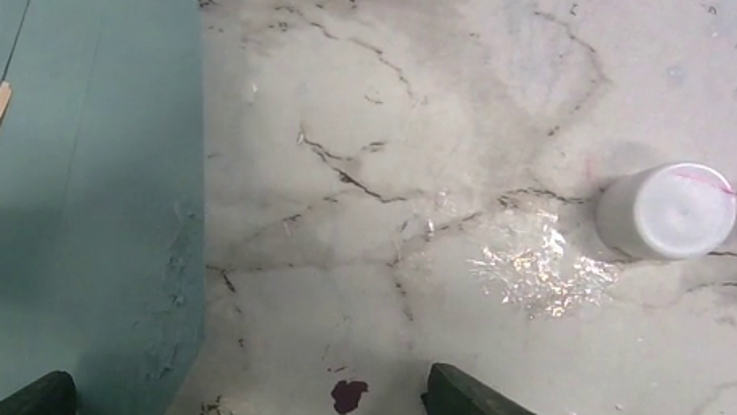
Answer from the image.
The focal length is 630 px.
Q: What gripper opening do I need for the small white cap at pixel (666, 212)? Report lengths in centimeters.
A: 1.8
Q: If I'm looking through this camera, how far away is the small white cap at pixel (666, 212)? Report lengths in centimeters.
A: 12.3
